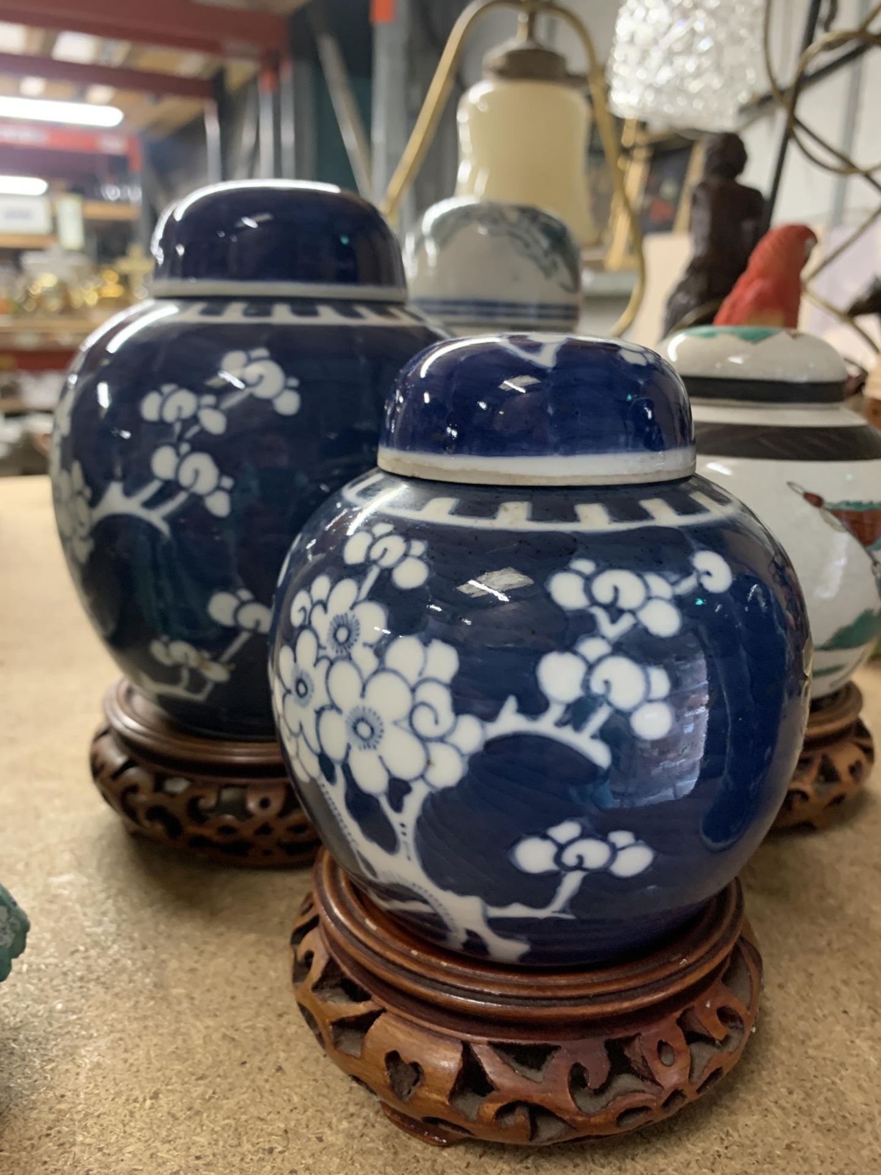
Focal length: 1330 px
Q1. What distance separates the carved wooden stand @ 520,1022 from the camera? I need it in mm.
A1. It's about 352mm away.

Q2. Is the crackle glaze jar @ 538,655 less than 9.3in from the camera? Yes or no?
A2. No

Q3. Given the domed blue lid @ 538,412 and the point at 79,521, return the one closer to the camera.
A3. That would be the domed blue lid @ 538,412.

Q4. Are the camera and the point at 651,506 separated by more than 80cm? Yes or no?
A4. No

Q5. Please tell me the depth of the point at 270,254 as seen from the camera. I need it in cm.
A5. It's about 43.9cm away.

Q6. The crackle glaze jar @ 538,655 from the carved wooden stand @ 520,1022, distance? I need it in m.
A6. It comes to 0.103m.

